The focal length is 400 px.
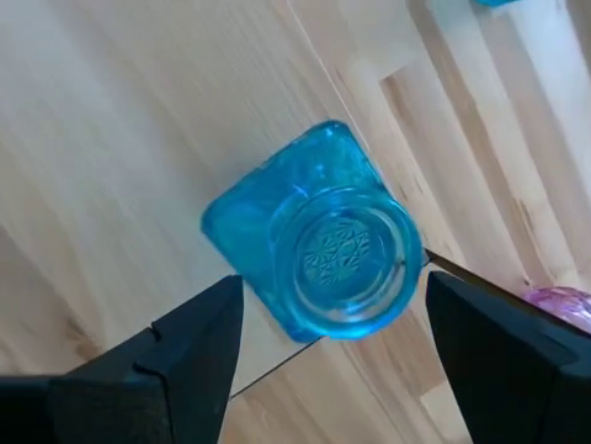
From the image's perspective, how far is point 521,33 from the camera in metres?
0.299

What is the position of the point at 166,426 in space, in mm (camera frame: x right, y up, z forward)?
(-19, -31, 60)

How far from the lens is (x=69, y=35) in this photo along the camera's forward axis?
20.5 cm

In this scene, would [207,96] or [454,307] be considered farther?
[207,96]

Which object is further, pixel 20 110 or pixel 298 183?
pixel 20 110

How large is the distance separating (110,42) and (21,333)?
0.200 m

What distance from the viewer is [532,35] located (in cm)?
30.1

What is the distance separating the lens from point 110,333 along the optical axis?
0.236m

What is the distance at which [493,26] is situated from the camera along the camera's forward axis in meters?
0.294

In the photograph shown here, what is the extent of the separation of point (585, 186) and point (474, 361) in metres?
0.335

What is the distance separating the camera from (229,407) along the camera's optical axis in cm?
30.9

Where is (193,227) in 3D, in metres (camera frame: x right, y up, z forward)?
(-0.059, -0.003, 0.235)

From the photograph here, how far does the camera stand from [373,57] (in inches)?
11.07

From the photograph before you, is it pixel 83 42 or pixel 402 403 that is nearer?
pixel 83 42

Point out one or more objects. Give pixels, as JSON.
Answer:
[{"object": "blue vase", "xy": [315, 234]}]

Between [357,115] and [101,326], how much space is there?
216 millimetres

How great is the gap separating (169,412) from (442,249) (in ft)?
0.961

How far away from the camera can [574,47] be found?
0.310 meters
